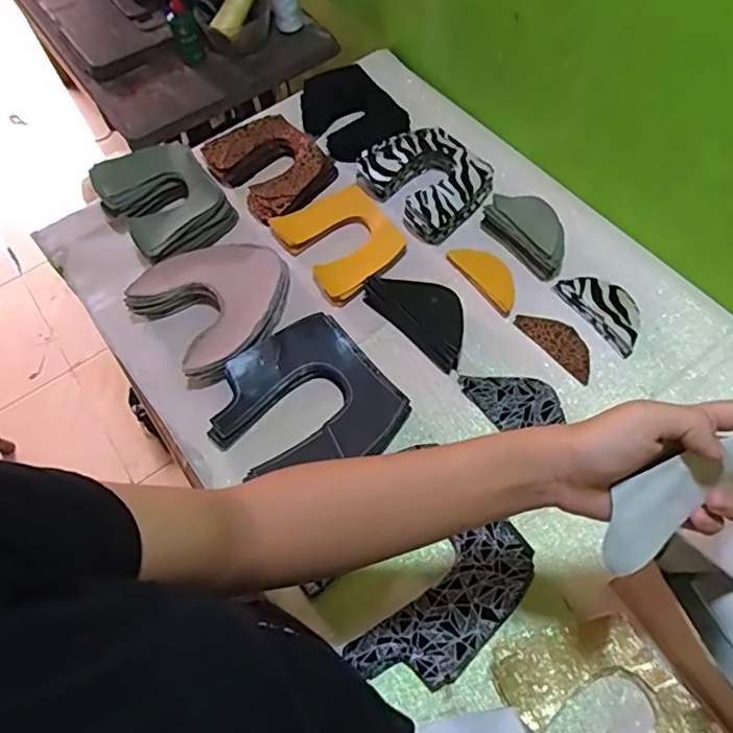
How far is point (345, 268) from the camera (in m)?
0.740
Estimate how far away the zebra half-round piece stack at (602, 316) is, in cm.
68.7
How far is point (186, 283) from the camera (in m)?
0.685
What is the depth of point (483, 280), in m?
0.711
